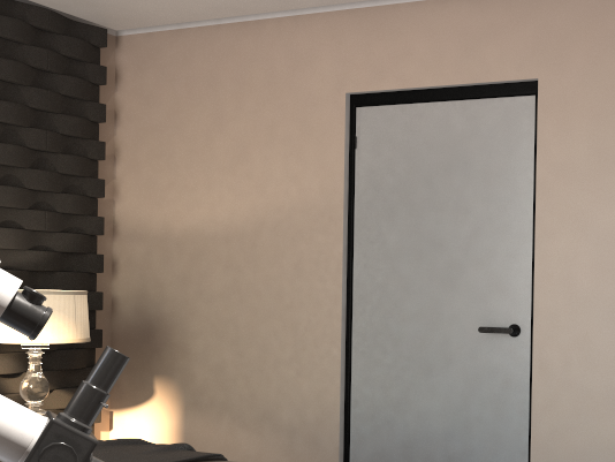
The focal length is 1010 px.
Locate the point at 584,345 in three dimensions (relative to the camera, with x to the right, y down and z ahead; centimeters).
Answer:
(120, 49, 427)

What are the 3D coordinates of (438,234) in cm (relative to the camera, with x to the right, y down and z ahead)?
(62, 1, 476)

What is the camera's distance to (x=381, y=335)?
4.89m

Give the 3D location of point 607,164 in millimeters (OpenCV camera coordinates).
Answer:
(1290, -293, 4269)

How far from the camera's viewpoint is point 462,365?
183 inches

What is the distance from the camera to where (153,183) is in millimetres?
5660

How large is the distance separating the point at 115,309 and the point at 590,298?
271 centimetres

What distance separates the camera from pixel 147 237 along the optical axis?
18.6 ft

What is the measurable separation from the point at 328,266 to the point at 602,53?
1.66 metres

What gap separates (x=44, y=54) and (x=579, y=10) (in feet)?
8.64

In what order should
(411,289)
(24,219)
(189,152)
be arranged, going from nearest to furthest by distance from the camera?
(411,289), (24,219), (189,152)

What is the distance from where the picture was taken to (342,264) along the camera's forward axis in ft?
16.3

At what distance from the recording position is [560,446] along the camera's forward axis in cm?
430

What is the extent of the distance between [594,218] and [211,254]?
2.08 metres

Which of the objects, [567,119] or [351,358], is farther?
[351,358]

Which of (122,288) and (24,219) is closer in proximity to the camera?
(24,219)

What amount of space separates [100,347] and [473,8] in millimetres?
2636

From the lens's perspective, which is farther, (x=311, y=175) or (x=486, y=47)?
(x=311, y=175)

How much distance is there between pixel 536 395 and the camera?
4381 millimetres

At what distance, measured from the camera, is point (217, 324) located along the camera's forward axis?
538 cm

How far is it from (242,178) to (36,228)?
103 cm

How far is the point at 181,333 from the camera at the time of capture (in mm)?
5500

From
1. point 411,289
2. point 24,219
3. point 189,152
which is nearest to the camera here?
point 411,289
